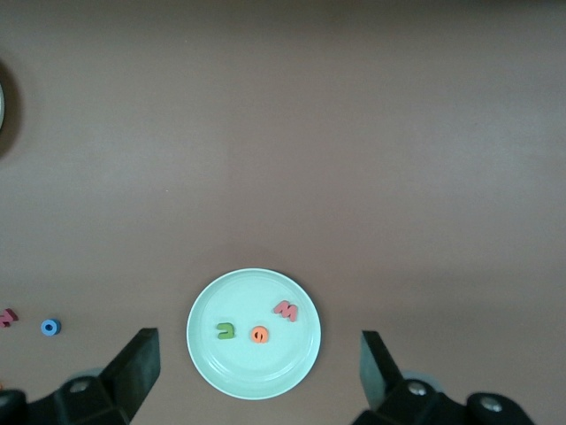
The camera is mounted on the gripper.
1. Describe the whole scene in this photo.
A pale turquoise plate holding three small colourful letter-shaped pieces sits on a plain greyish-brown surface. A few more small pieces, including a blue ring-like one, lie to the left, and the edge of another pale round object shows at the left border. Two dark gripper fingers reach in from the bottom corners.
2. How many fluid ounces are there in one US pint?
16 fluid ounces
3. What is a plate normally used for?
A plate is normally used for holding or serving food.
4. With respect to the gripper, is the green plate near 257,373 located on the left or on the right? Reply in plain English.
With respect to the fingers, the green plate near 257,373 is located on the left.
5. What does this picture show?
It shows a gripper's view of a plain surface with a light turquoise plate and some small, colourful letter-shaped pieces.
